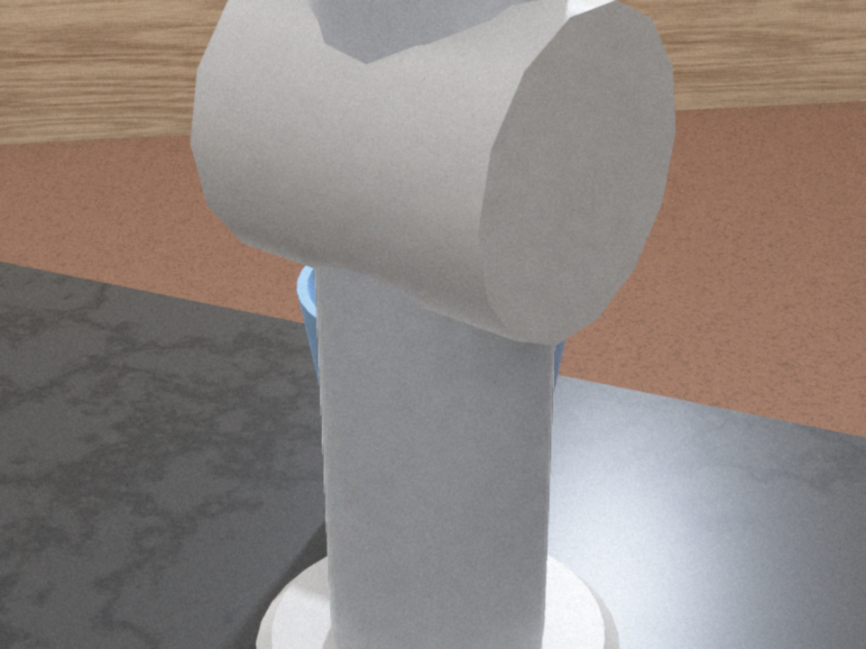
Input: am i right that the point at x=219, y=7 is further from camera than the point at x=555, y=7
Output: Yes
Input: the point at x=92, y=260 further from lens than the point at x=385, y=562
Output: Yes
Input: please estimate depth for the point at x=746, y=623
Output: 42.5 centimeters
